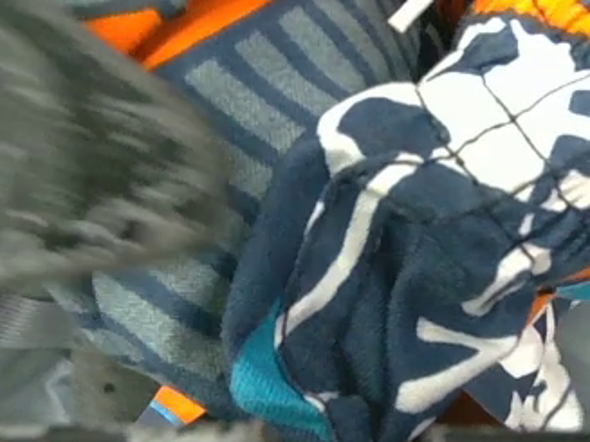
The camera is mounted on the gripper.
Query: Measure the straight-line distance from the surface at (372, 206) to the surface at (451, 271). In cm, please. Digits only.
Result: 1.3
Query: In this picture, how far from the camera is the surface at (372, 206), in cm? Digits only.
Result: 8.7
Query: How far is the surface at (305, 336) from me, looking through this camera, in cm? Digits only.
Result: 8.9
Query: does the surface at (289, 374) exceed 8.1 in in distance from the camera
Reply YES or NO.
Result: NO
